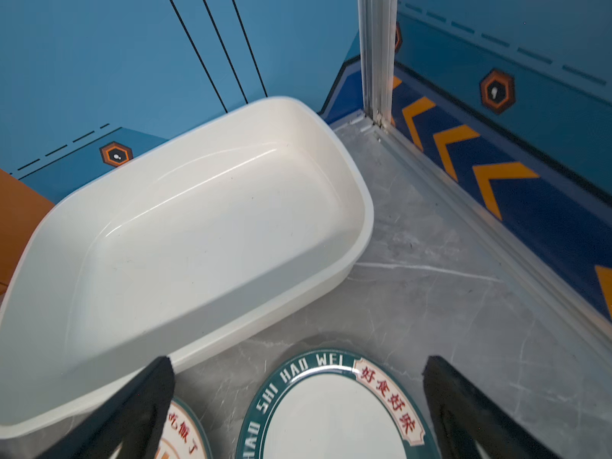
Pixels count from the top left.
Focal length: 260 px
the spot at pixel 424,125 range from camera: 43.1 centimetres.
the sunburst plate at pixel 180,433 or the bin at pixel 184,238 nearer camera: The sunburst plate.
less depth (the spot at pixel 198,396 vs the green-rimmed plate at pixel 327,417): The green-rimmed plate at pixel 327,417.
